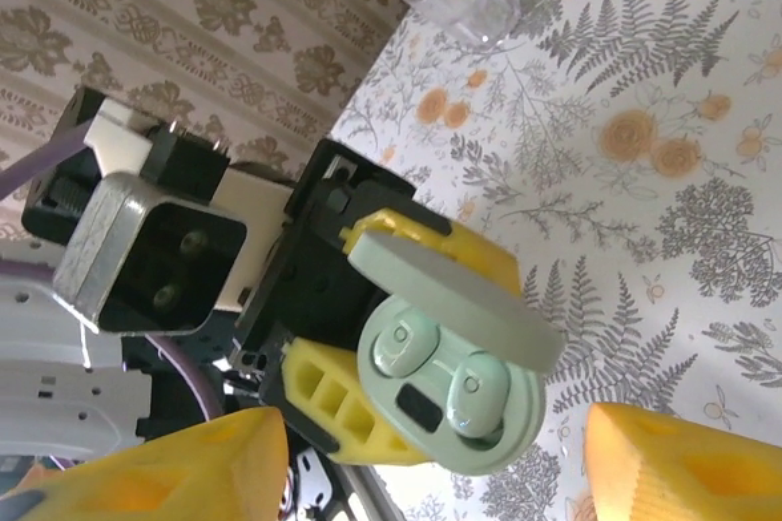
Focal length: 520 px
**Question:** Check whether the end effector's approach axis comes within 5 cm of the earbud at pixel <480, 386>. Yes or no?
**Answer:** yes

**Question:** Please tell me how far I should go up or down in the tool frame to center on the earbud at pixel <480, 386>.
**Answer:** down: 2.1 cm

